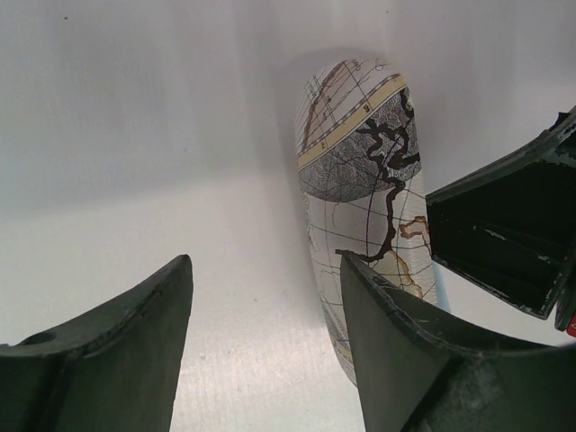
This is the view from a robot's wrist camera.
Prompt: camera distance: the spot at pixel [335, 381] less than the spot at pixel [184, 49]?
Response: no

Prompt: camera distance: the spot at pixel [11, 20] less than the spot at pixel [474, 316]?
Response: yes

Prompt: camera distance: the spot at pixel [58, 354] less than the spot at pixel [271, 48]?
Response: yes

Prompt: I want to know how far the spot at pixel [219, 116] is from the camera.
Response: The camera is 19.4 centimeters from the spot at pixel [219, 116].

